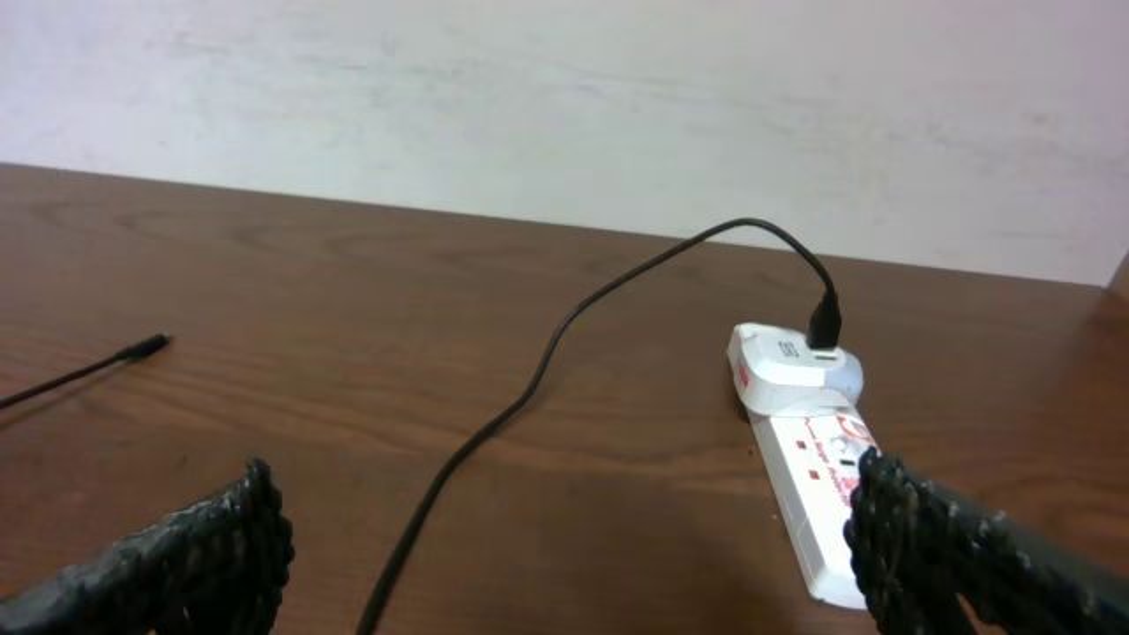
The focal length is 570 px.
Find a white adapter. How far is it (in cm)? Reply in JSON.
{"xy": [798, 381], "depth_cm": 32.4}
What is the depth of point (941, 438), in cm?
37.6
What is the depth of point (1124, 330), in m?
0.528
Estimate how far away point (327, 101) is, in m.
0.568
